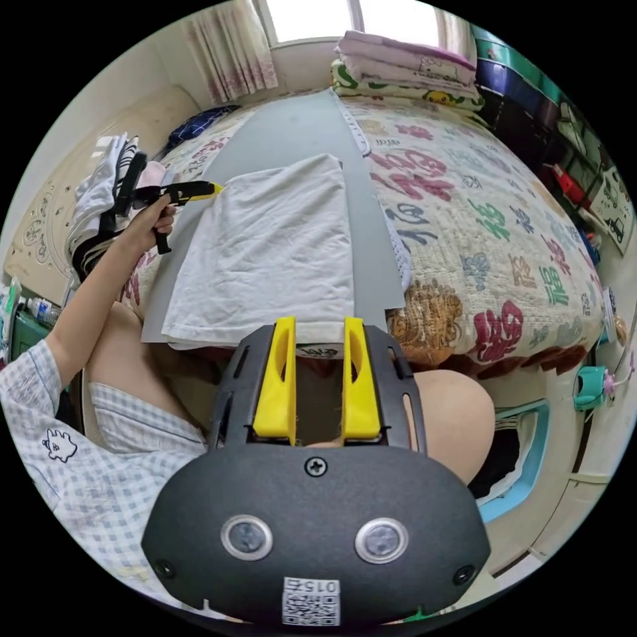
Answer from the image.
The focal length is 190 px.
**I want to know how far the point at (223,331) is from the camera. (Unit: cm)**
Maybe 27 cm.

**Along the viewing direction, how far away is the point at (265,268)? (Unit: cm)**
28 cm.

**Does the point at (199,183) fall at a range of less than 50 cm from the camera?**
yes

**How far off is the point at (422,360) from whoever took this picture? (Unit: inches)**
Roughly 13 in from the viewpoint.

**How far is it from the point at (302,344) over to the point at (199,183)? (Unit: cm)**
Approximately 41 cm.

